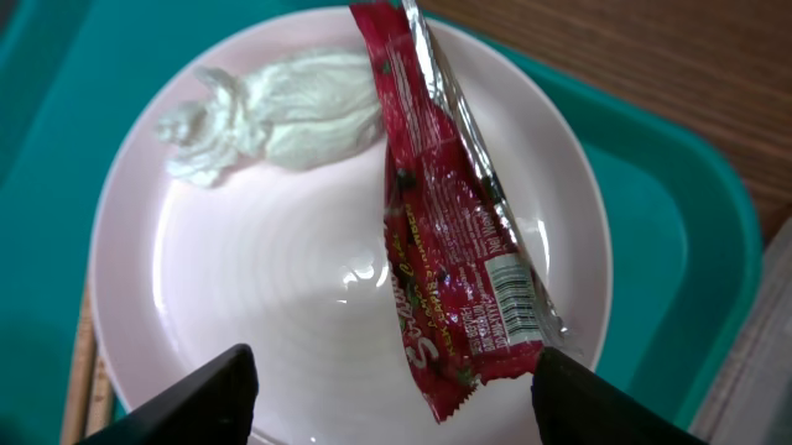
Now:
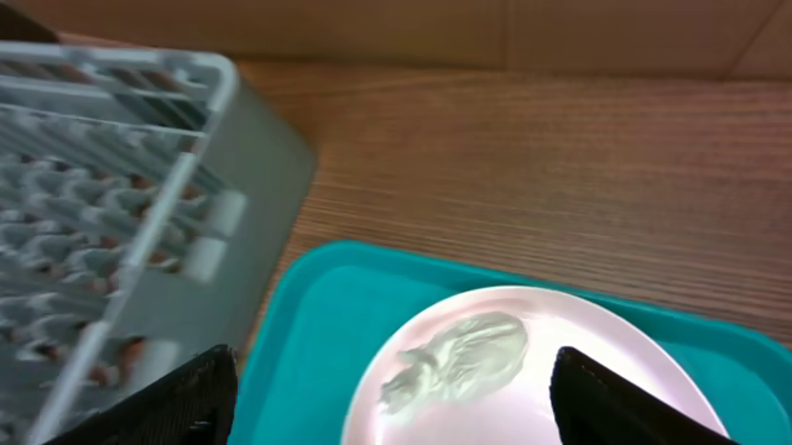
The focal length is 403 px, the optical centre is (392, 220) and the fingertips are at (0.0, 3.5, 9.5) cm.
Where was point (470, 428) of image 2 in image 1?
[296, 206]
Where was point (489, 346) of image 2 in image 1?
[324, 78]
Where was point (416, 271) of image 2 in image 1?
out of view
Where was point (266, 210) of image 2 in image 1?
out of view
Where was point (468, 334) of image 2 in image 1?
[302, 60]
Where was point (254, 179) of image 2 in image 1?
out of view
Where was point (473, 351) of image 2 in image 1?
[299, 81]
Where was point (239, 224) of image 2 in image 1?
out of view
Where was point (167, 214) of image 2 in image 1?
out of view
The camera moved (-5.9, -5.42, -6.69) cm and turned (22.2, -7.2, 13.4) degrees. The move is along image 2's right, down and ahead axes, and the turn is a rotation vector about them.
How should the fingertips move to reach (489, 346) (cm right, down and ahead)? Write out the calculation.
In image 1: (324, 78)
Lens distortion: small
Without the rotation = (324, 78) rotated by (-22.2, 7.2, -13.4) degrees = (366, 252)
Shift in x = 366 - 489 = -123 px
Pixels from centre = 366 - 392 = -26 px
Depth = (focal length × move right - pixels from centre × move ahead) / shift = (403 × (-5.9) - (-26) × (-6.69)) / (-123) = (-2377.7 - 173.94) / (-123) = -2551.64 / (-123) = 20.7 cm
Right of the camera = (x - centre x) × depth / focal length = (489 - 392) × 20.7 / 403 = 5.0 cm
Down from the camera = (y - centre y) × depth / focal length = (346 - 220) × 20.7 / 403 = 6.5 cm
Offset = (right, down, depth) - fingertips = (5.0, 6.5, 20.7) - (0.0, 3.5, 9.5) = (5.0, 3.0, 11.2) cm
Would the fingertips close on that exact spot? no
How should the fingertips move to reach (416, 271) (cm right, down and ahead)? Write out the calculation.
In image 1: out of view, so can't triangulate
Depth by eye ≈ 26.2 cm
Right of the camera = (x - centre x) × depth / focal length = (416 - 392) × 26.2 / 403 = 1.6 cm
Down from the camera = (y - centre y) × depth / focal length = (271 - 220) × 26.2 / 403 = 3.3 cm
Offset = (right, down, depth) - fingertips = (1.6, 3.3, 26.2) - (0.0, 3.5, 9.5) = (1.6, -0.2, 16.7) cm
Would the fingertips close on that exact spot? no
